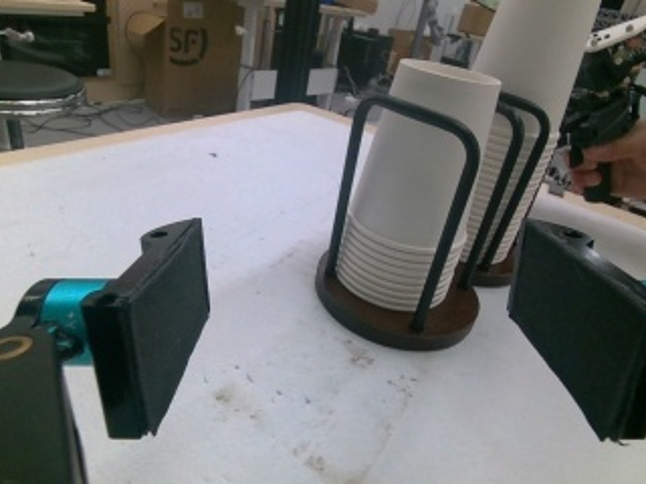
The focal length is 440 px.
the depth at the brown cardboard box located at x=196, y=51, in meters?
It's roughly 2.443 m from the lens.
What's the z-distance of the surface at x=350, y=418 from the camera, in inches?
Looks like 8.0 in.
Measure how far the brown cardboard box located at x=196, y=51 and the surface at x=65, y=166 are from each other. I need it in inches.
Looks like 92.5 in.
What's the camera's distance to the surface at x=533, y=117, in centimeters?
The surface at x=533, y=117 sits about 26.9 cm away.
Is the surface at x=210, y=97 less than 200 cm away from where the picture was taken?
no
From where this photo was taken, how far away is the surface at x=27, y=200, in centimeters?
Depth: 32.0 cm.
